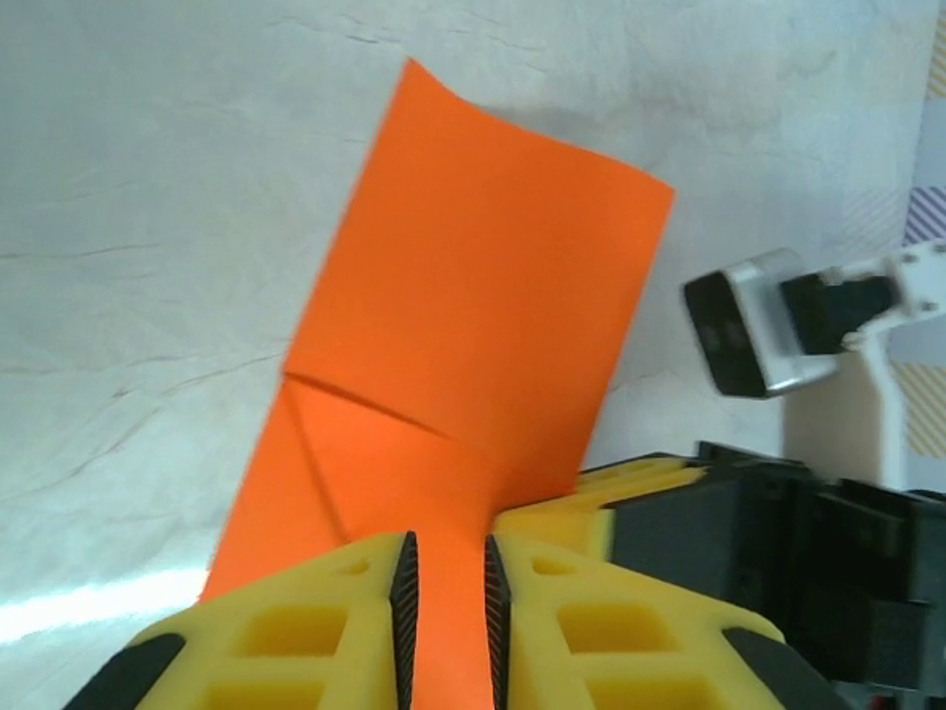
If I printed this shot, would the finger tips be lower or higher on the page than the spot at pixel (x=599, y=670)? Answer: higher
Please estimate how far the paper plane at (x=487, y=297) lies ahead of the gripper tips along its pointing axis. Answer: 11.5 centimeters
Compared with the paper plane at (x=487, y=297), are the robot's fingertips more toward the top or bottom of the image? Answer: bottom
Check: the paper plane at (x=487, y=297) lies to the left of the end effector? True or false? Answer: false
